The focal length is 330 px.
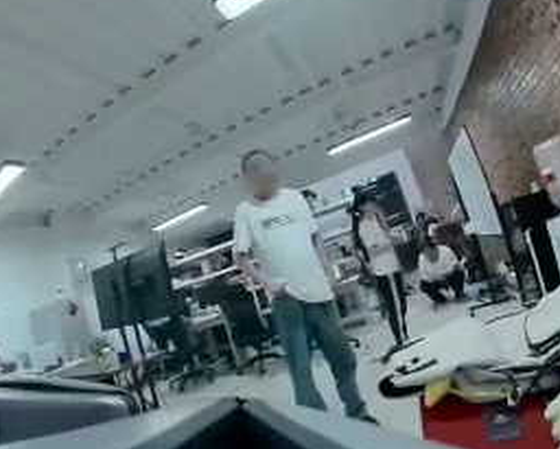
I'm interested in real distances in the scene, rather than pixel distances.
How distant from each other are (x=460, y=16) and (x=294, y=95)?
191.4 cm

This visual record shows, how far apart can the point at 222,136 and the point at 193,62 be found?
1.606m

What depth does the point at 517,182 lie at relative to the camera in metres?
2.935

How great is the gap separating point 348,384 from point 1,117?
324.8 centimetres

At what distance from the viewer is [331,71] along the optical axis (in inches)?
131.60

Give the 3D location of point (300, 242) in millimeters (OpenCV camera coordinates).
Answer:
(122, 102, 1915)

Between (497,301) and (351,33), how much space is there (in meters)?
3.135

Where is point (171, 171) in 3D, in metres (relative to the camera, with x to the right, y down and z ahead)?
(-1.405, -0.697, 4.120)

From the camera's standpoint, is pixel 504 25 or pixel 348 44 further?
pixel 348 44

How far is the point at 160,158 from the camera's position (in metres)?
3.975

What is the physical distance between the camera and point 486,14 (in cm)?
218.0

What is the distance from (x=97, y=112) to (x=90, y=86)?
0.377 metres

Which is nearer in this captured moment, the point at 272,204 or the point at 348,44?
the point at 272,204

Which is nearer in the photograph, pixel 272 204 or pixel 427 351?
pixel 427 351

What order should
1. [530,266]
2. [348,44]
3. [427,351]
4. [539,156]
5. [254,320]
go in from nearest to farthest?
[427,351] < [539,156] < [530,266] < [348,44] < [254,320]

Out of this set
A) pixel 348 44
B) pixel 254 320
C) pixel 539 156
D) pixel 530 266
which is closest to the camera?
pixel 539 156

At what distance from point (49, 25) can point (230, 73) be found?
1596mm

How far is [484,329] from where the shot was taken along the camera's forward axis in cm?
61.1

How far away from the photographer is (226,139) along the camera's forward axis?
3.900 m

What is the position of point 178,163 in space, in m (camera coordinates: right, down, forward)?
(-1.305, -0.803, 4.086)

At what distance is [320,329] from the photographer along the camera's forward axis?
1.822m

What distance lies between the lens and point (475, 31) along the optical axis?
99.22 inches

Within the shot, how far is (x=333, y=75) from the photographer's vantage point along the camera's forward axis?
11.294ft
